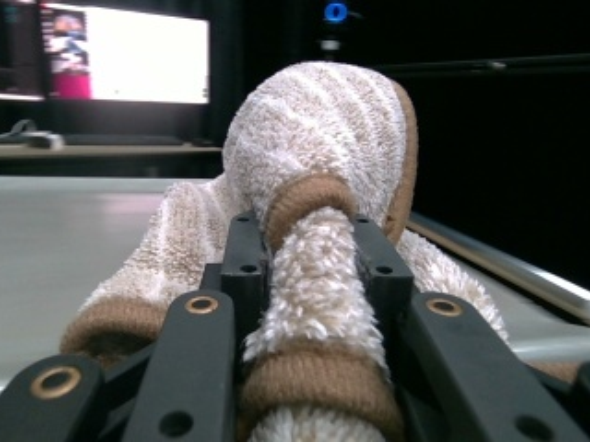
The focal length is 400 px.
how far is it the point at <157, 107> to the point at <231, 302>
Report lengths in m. 1.749 meters
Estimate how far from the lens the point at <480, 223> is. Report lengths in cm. 115.4 centimeters
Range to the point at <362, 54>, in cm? 137.3 centimeters
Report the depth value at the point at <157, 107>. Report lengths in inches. 65.1 inches
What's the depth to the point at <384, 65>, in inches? 51.3 inches
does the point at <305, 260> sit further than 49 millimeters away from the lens yes
